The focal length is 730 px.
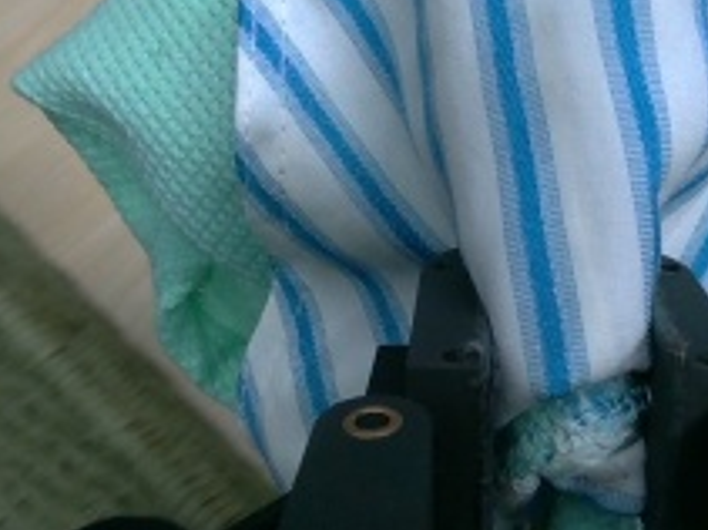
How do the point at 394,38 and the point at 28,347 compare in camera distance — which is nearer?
the point at 394,38

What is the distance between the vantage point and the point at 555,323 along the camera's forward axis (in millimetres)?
82

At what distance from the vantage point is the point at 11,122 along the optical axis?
0.354 meters

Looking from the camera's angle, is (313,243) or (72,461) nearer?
(313,243)

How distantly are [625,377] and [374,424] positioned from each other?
0.032 meters

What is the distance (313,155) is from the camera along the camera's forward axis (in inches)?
3.94

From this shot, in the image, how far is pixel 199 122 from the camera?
4.26 inches

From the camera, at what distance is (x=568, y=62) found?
8.0 cm

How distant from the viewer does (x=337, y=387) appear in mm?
111

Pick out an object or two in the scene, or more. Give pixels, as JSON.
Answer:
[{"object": "mint-green waffle-weave cloth", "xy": [152, 145]}]

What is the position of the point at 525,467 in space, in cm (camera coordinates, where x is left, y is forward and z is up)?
(-2.1, 8.5, -2.4)

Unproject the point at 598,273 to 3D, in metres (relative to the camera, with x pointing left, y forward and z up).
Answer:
(-0.028, 0.081, -0.001)

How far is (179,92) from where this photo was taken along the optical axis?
0.352ft

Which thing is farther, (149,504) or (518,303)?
(149,504)

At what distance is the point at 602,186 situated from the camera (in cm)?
8.0

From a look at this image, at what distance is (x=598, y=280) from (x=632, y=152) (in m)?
0.015

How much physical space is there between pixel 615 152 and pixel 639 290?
1.6 centimetres

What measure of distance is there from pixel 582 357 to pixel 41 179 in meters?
0.305
